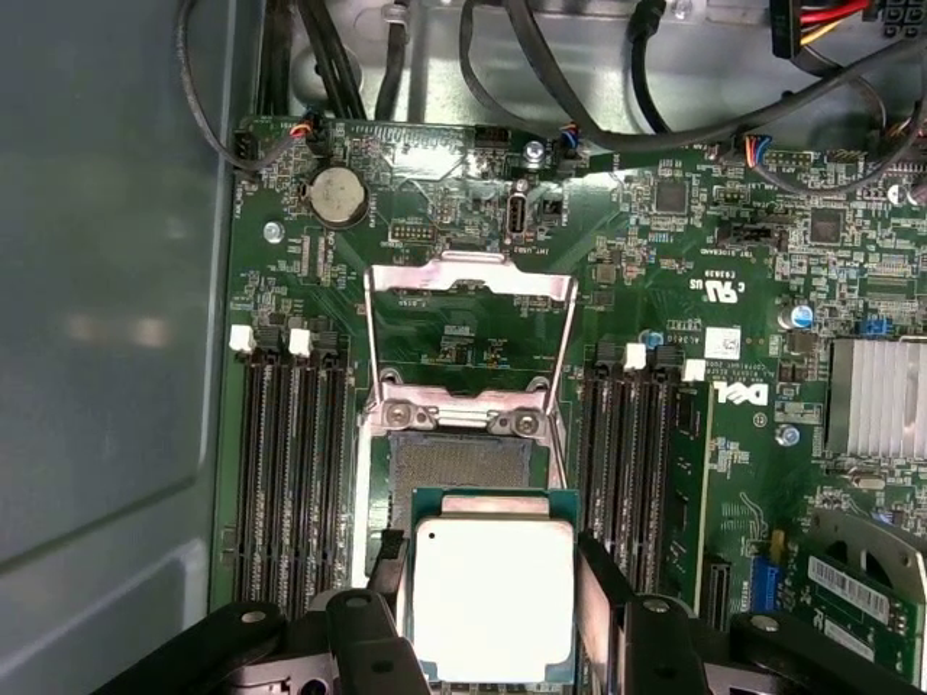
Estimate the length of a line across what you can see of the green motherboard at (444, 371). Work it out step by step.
Physical size ≈ 22.7 cm
Opposite edges: (227, 365), (832, 382)
Size in the image = √((832 − 227)² + (382 − 365)²) = 605 px
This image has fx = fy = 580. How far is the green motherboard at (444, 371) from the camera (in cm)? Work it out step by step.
Distance from the camera = focal length × physical size ÷ size in the image = 580 × 22.7 ÷ 605 = 21.8 cm
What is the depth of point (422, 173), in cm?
21.4
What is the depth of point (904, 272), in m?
0.213
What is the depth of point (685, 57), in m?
0.227
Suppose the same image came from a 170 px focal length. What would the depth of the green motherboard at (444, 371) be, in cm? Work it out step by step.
Distance from the camera = focal length × physical size ÷ size in the image = 170 × 22.7 ÷ 605 = 6.4 cm
